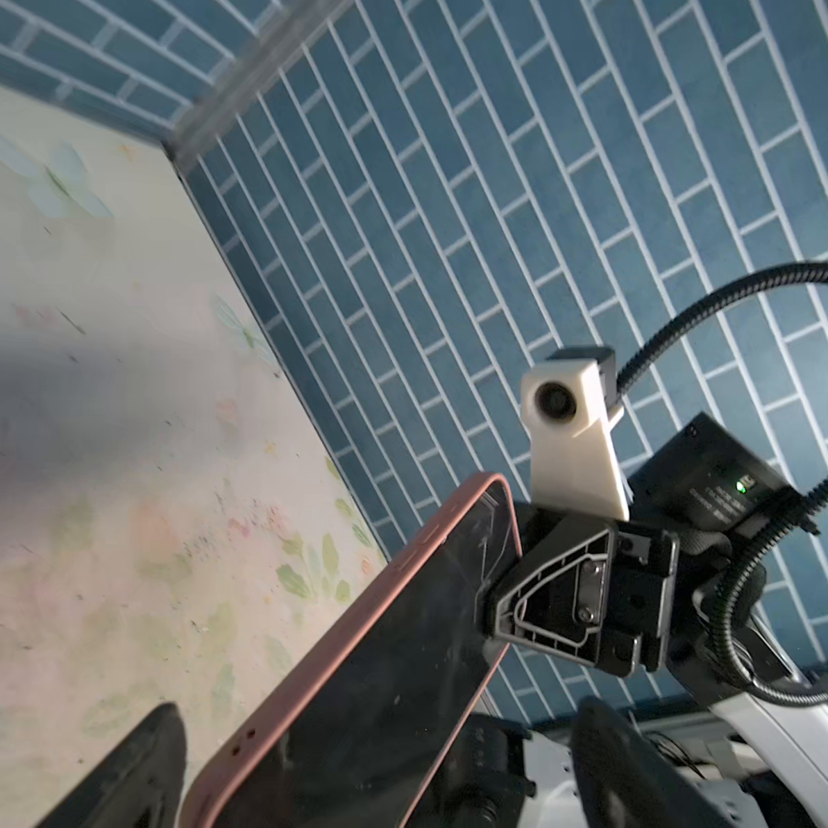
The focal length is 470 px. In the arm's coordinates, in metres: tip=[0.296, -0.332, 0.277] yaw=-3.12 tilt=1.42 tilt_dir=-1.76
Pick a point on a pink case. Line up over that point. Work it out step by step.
Pink case: pixel (304, 688)
Spot straight below the gripper: (269, 752)
Error right in the image ≈ 0.003 m
Error up in the image ≈ 0.013 m
Image right, in the arm's axes = (cos(yaw), sin(yaw)) = (cos(-3.12), sin(-3.12)) = (-1.000, -0.022)
Image up, in the arm's axes = (-sin(yaw), cos(yaw)) = (0.022, -1.000)
Move = error right × image right + error up × image up = 0.003 × (-1.000, -0.022) + 0.013 × (0.022, -1.000) = (-0.003, -0.013) m
Goal = tip + move = (0.296, -0.332) + (-0.003, -0.013) = (0.293, -0.345) m
Distance to move = √((-0.003)² + (-0.013)²) = 0.013 m
Lined up already (within 0.02 m)? 0.013 < 0.02, so yes
